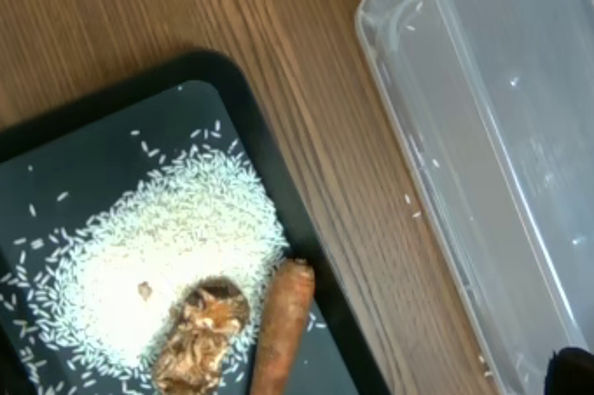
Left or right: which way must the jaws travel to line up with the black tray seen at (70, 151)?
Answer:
left
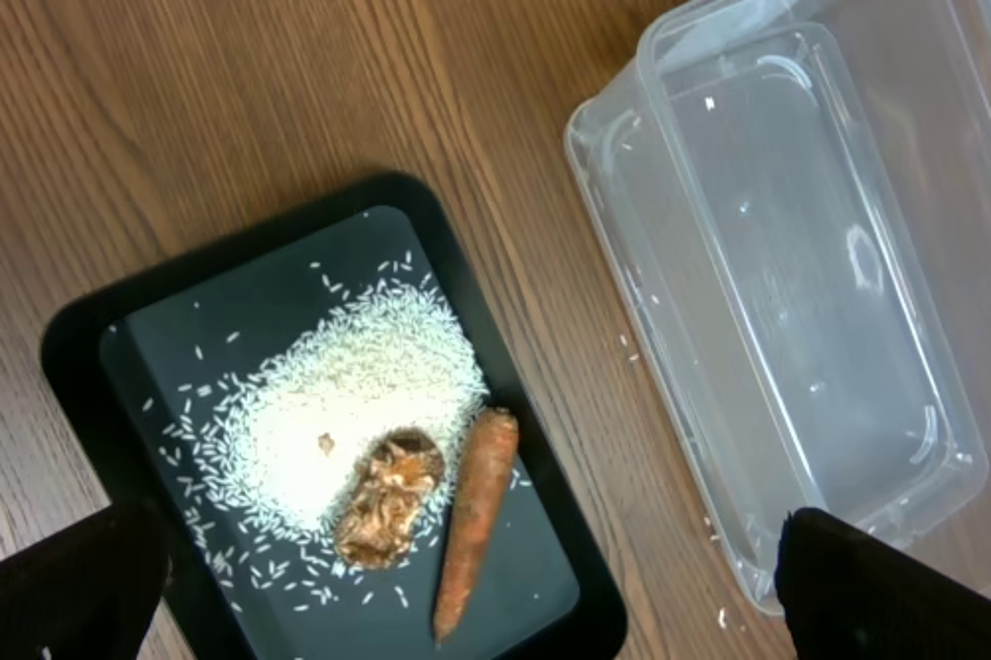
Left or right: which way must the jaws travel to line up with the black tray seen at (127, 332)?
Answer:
left
